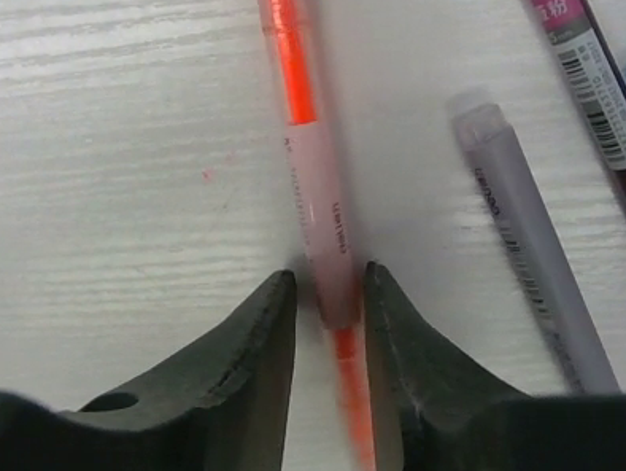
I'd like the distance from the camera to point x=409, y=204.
Approximately 14.1 cm.

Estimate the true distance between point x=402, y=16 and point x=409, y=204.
Approximately 4.1 cm.

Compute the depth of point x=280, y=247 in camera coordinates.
Approximately 14.8 cm.

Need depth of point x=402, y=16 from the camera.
Approximately 12.6 cm.

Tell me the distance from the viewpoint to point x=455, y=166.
Approximately 13.6 cm.

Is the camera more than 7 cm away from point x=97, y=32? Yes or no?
Yes.

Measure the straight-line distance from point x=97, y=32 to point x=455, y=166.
Approximately 8.2 cm.

